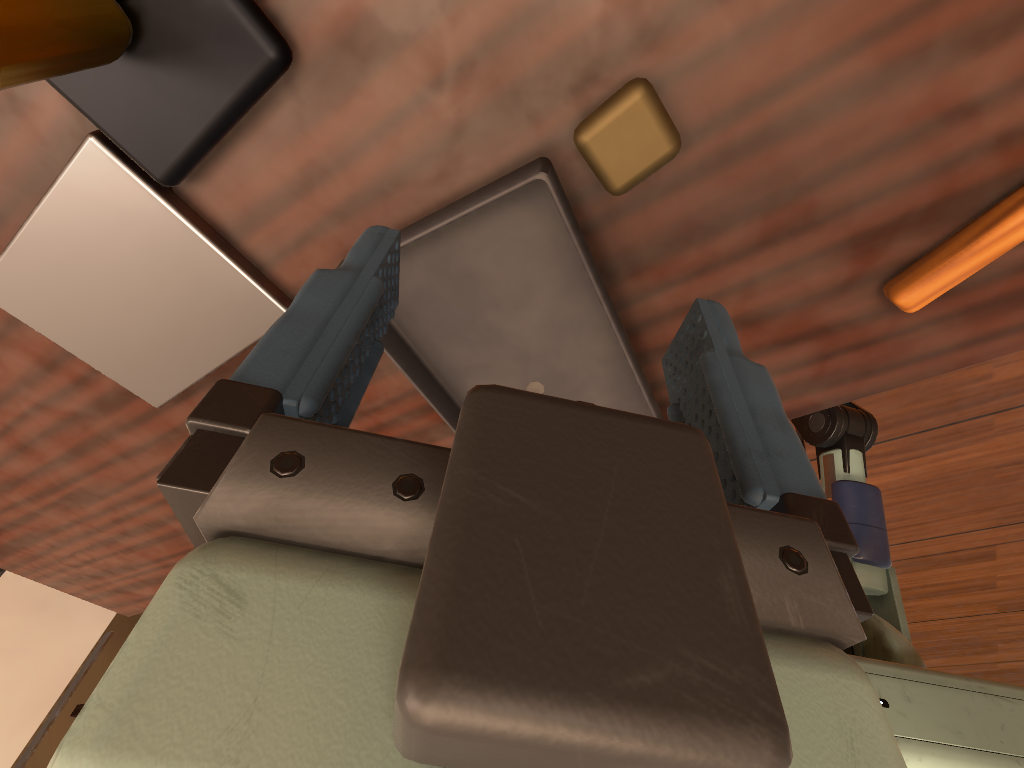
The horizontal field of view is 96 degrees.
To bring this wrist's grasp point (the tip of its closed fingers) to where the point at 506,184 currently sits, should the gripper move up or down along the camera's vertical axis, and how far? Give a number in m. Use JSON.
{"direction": "up", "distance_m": 0.068}

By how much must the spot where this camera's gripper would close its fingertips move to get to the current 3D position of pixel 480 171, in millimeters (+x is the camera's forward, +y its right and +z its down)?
(84, -26, -81)

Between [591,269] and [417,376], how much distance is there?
0.460 feet

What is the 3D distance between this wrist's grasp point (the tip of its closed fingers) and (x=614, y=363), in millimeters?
169

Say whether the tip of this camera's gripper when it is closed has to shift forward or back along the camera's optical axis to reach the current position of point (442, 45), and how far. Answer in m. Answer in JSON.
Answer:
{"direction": "forward", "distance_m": 0.049}

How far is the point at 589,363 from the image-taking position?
0.315m

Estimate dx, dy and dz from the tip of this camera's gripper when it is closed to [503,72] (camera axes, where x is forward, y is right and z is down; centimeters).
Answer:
(5.4, -1.4, -11.2)

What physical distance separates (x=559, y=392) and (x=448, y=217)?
0.152m

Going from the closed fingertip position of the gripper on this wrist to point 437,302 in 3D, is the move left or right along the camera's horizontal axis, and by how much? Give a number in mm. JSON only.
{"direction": "left", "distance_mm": 57}

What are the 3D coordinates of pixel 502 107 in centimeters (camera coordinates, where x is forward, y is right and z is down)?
(21.9, -0.4, -13.0)

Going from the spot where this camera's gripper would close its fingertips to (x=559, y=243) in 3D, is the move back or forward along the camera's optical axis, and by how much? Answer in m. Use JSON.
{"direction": "forward", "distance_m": 0.104}

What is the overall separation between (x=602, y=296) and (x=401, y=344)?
0.452 ft

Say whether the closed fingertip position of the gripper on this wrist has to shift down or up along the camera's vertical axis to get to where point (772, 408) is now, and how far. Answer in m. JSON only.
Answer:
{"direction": "down", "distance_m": 0.034}

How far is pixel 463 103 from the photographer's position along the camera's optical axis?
0.219 m

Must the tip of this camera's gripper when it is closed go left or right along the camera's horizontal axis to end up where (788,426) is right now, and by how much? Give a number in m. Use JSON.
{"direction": "right", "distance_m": 0.056}

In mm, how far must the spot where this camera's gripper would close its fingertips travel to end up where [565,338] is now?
150

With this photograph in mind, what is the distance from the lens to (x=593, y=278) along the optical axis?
0.247 m

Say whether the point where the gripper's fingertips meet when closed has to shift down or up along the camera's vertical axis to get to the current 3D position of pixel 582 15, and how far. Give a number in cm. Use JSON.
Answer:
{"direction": "up", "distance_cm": 12.5}

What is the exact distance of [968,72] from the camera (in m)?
0.194

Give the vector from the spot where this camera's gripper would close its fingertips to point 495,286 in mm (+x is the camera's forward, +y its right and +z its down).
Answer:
(126, -20, -31)
